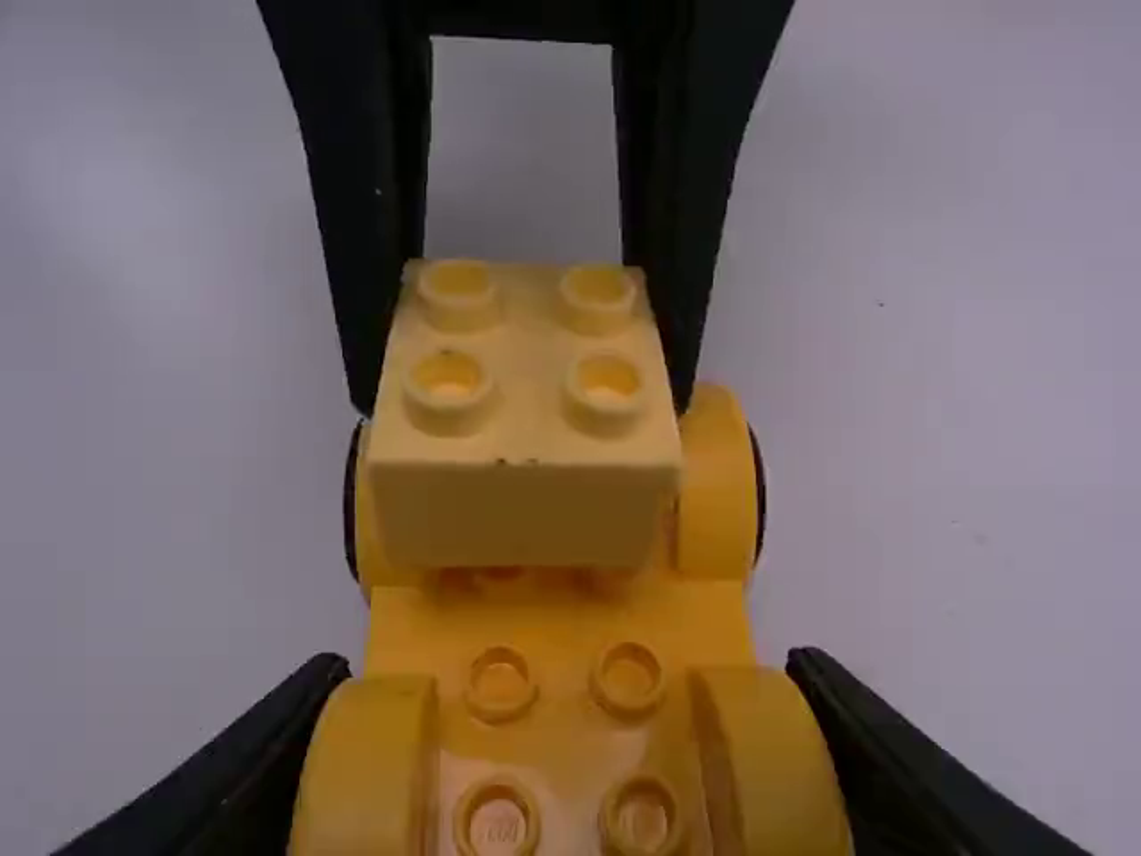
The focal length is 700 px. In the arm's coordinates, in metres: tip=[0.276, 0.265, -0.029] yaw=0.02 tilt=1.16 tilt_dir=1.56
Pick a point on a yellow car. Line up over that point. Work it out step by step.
Yellow car: pixel (562, 621)
Where the gripper would land: (577, 692)
Offset right in the image ≈ -0.003 m
Offset up in the image ≈ 0.005 m
Image right, in the arm's axes = (cos(yaw), sin(yaw)) = (cos(0.02), sin(0.02)) = (1.000, 0.020)
Image up, in the arm's axes = (-sin(yaw), cos(yaw)) = (-0.020, 1.000)
Move = offset right * image right + offset up * image up = -0.003 * (1.000, 0.020) + 0.005 * (-0.020, 1.000) = (-0.003, 0.005) m
Goal = tip + move = (0.276, 0.265) + (-0.003, 0.005) = (0.273, 0.270) m
Length of the move = sqrt((-0.003)^2 + 0.005^2) = 0.006 m
Lined up before the move (within 0.02 m)? 0.006 < 0.02, so yes
